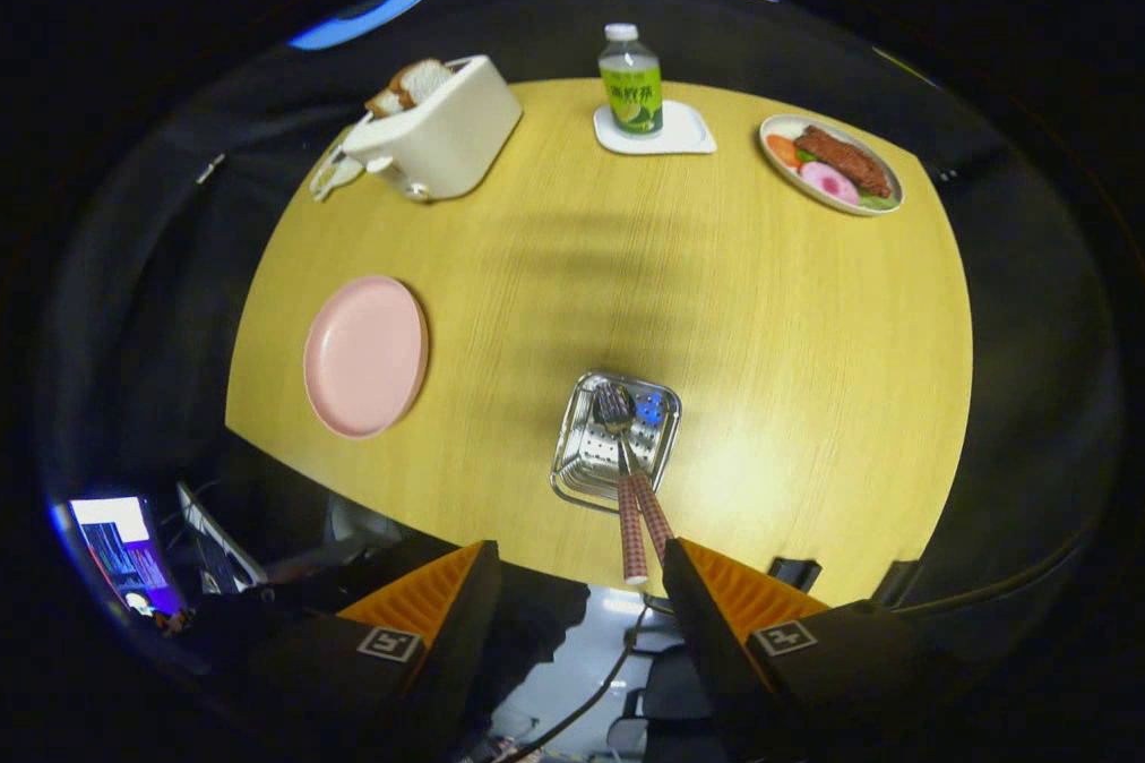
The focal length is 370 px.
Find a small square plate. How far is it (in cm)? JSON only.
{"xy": [586, 454], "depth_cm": 32.1}
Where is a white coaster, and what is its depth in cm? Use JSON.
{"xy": [687, 137], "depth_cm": 31.8}
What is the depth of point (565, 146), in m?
0.359
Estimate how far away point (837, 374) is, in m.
0.299
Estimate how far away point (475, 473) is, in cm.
37.3
